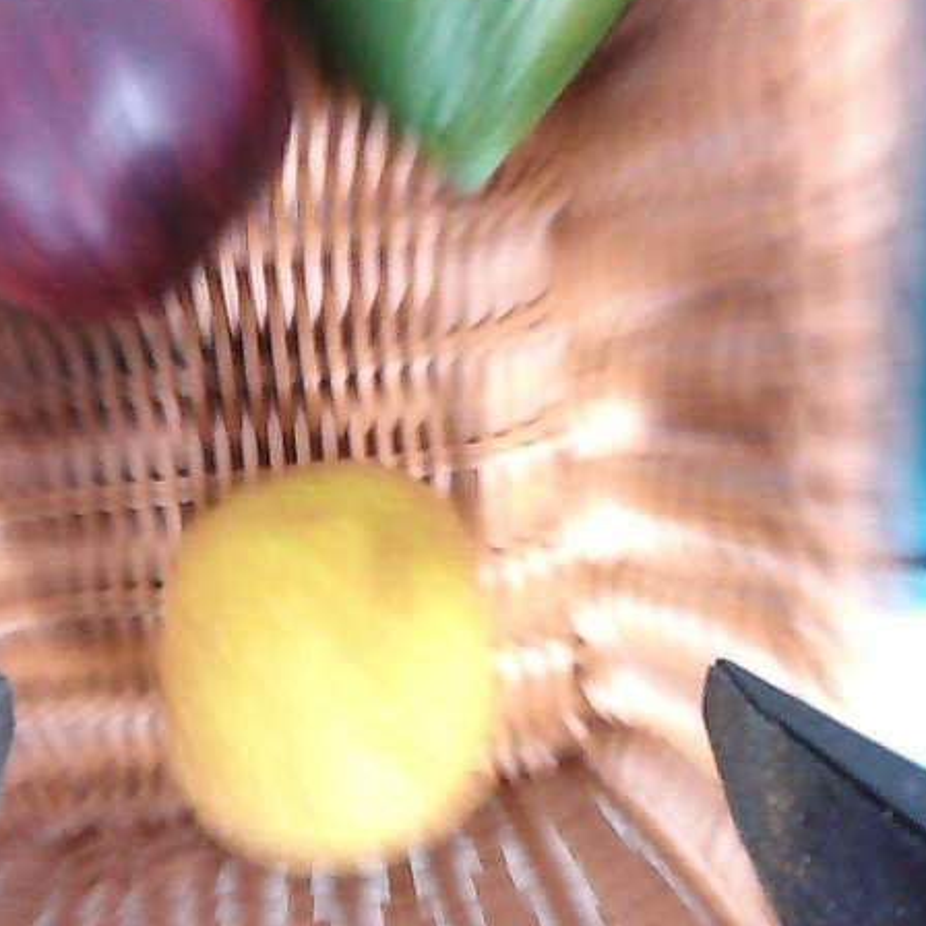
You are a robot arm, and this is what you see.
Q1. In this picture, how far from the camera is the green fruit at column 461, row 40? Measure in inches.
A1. 4.8 inches

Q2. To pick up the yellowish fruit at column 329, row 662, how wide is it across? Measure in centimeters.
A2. 5.6 centimeters

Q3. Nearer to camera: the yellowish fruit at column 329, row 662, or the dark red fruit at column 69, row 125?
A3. the dark red fruit

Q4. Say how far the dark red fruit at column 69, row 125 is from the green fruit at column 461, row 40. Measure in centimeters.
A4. 5.1 centimeters

